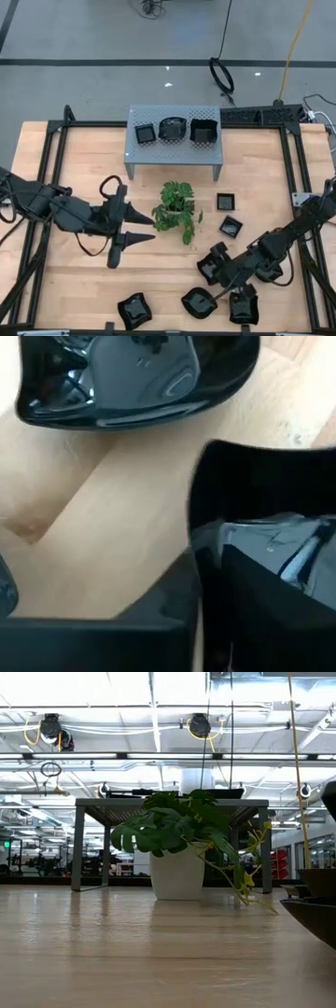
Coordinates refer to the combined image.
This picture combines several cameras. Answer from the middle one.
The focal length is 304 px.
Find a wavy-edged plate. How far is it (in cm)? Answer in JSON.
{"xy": [140, 378], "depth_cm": 13.1}
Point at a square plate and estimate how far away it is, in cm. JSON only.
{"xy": [335, 523], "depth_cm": 11.0}
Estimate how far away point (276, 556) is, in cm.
10.6
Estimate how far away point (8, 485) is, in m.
0.12
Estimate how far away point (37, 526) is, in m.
0.12
